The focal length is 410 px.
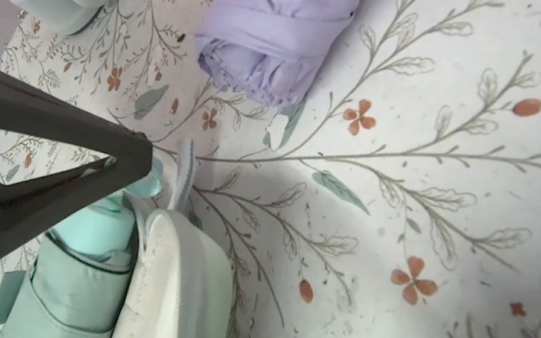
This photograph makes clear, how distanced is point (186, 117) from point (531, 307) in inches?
7.08

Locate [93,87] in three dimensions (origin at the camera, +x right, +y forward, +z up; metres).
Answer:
(-0.136, 0.304, 0.059)

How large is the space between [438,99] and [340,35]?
55 mm

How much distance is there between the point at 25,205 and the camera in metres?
0.142

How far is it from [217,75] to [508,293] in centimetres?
13.7

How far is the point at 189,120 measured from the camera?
0.231 meters

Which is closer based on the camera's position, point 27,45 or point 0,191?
point 0,191

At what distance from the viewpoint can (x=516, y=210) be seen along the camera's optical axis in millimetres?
130

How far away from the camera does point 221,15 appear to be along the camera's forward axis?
0.166 m

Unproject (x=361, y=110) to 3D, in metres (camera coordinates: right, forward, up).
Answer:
(0.038, 0.170, 0.023)

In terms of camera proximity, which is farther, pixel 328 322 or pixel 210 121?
pixel 210 121

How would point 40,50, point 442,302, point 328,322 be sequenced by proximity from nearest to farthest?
point 442,302, point 328,322, point 40,50

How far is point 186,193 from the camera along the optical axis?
20.3cm

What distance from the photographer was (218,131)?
215 mm

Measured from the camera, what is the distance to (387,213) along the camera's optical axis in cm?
15.3

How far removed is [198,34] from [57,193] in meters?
0.084

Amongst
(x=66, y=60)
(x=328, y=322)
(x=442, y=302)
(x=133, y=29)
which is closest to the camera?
(x=442, y=302)

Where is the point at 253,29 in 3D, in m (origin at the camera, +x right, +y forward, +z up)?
(-0.007, 0.159, 0.052)

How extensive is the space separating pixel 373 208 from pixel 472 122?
1.77 inches

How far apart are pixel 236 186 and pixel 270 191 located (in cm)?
2.1

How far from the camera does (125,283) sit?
19.6 cm

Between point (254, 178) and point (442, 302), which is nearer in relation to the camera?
point (442, 302)

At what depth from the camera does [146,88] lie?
263 mm
